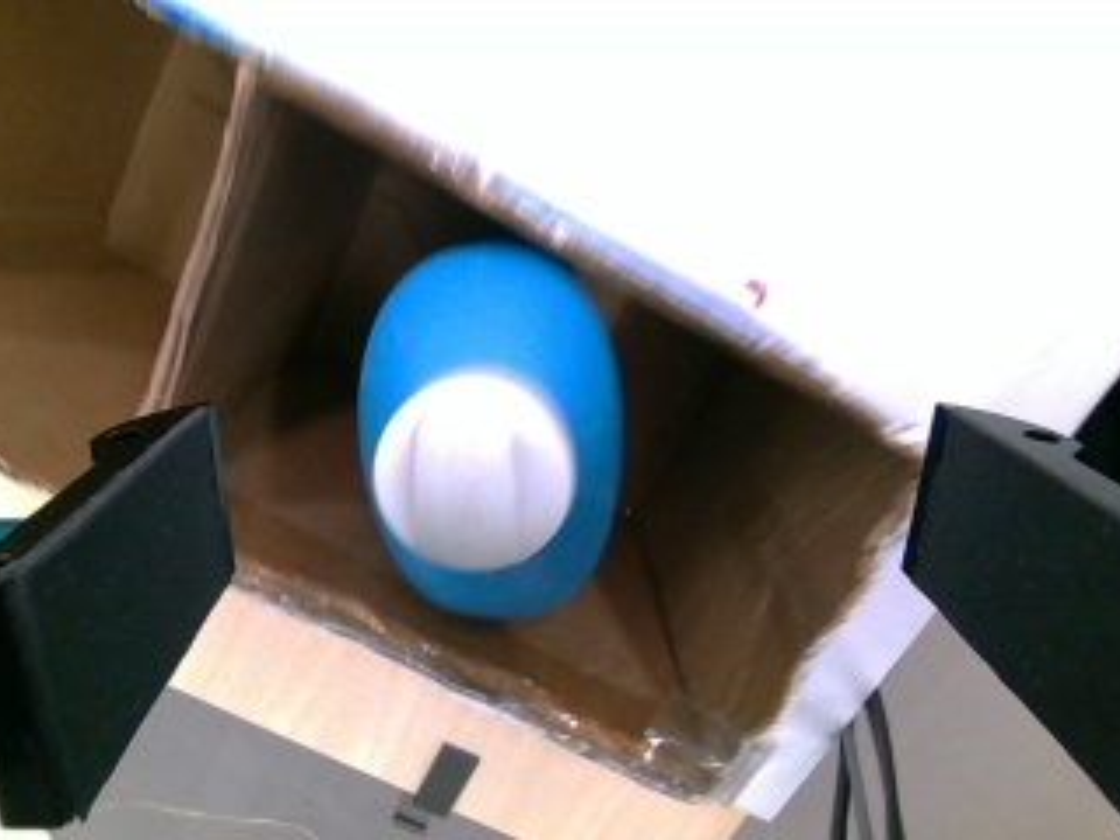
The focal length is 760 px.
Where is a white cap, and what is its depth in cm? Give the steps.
Position in the image: (470, 463)
Edge pixels: (432, 557), (518, 385)
Span in the image = √((518 − 432)² + (557 − 385)²) = 192 px
Real span ≈ 3.3 cm
Distance = focal length × real span ÷ span in the image = 760 × 3.3 ÷ 192 = 13.1 cm
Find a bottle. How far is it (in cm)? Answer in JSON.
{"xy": [470, 537], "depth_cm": 12.6}
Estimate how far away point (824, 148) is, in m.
0.28
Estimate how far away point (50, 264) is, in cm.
25.4
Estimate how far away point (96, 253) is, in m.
0.29
